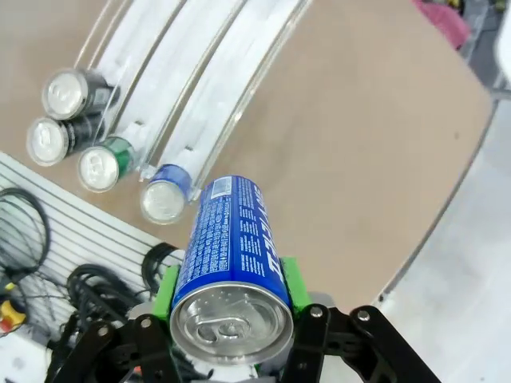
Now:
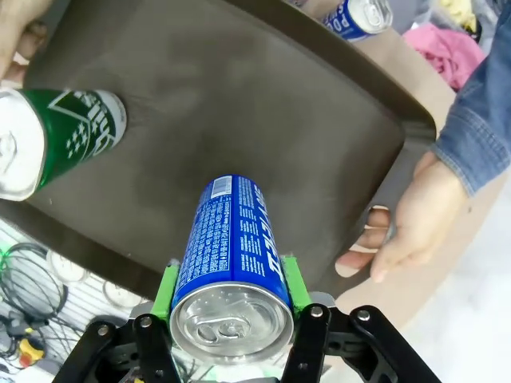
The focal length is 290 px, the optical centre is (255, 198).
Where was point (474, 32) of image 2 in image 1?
[457, 6]
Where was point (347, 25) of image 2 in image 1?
out of view
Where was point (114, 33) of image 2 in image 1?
out of view
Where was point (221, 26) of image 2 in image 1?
out of view
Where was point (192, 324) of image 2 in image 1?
moved
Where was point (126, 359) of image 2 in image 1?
on the gripper
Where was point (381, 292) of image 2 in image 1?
[375, 217]
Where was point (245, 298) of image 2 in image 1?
moved
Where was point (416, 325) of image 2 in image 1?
[412, 299]
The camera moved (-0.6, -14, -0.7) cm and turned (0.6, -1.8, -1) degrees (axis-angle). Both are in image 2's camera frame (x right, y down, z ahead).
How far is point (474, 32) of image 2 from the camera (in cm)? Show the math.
Same point in image 1: (457, 6)
Lens distortion: too large to triangulate
Depth ≈ 106.1 cm
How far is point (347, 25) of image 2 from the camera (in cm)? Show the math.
Same point in image 1: out of view, so can't triangulate
Depth ≈ 24.9 cm
